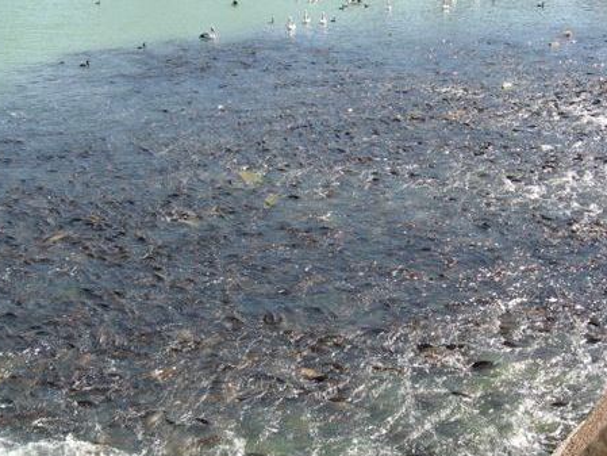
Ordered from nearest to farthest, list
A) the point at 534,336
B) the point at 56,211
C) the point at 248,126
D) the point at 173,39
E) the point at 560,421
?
the point at 560,421
the point at 534,336
the point at 56,211
the point at 248,126
the point at 173,39

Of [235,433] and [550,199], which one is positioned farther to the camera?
[550,199]

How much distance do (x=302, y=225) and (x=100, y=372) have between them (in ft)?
20.4

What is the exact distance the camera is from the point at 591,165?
19.9 meters

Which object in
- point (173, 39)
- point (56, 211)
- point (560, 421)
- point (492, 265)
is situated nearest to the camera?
point (560, 421)

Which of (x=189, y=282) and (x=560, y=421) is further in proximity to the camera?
(x=189, y=282)

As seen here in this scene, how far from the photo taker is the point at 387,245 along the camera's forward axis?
1645 centimetres

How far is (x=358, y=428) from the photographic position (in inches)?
446

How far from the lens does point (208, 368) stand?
12.8 m

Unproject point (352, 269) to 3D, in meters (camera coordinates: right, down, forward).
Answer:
(0.97, 0.84, 15.60)

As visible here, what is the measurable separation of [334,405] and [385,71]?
20.7m

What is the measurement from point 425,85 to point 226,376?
58.7ft

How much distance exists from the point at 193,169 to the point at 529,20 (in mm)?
24950

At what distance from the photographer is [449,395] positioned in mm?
11802

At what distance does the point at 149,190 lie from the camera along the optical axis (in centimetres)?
1989

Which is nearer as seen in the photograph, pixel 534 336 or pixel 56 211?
pixel 534 336

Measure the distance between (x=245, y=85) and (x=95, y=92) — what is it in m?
5.53

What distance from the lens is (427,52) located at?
110 feet

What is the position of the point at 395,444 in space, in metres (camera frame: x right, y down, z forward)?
(1.29, 3.05, 10.96)

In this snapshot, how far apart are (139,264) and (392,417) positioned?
6.95m

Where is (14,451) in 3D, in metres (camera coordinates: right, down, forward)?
(-4.14, 3.19, 11.31)

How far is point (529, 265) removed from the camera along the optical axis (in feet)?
50.2

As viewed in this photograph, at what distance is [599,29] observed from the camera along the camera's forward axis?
36908 mm
